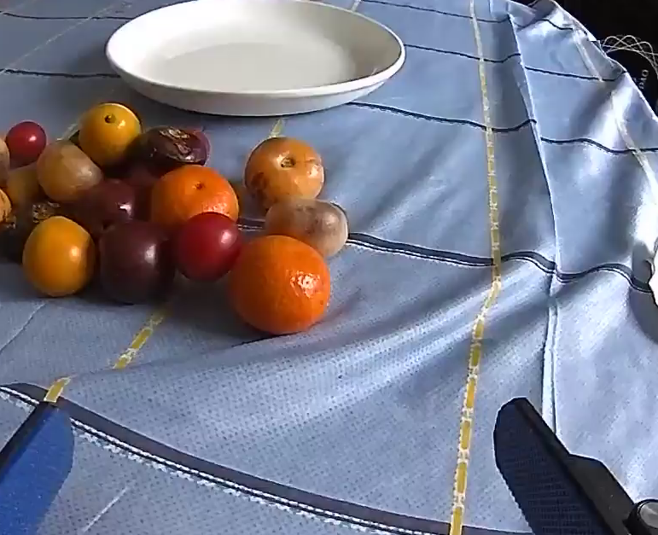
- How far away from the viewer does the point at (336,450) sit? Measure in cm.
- 19.6 centimeters.
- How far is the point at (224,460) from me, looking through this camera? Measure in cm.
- Around 18.3 centimeters.
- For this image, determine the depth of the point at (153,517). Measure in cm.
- Estimated at 15.7 centimeters.
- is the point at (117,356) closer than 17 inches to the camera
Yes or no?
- yes
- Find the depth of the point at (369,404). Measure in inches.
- 8.5 inches from the camera.
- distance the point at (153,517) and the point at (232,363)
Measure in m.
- Straight line: 0.072 meters.
